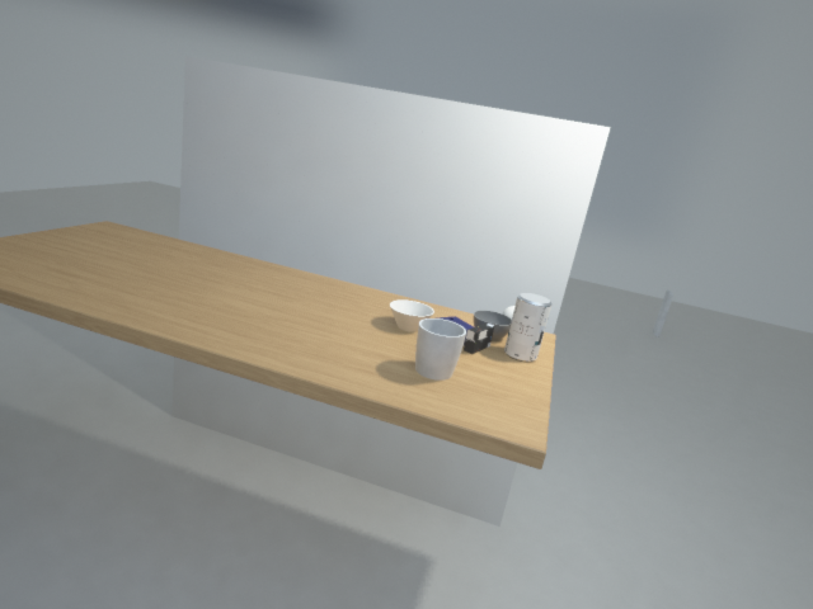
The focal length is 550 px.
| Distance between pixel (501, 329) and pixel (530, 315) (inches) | 3.9 inches |
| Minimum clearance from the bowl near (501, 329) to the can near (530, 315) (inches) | 0.8 inches |
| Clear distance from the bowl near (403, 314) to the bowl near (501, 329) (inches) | 3.4 inches |
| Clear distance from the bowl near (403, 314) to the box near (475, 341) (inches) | 3.4 inches |
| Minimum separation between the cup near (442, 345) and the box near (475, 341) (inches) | 3.5 inches |
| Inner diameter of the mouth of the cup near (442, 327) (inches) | 2.9 inches |
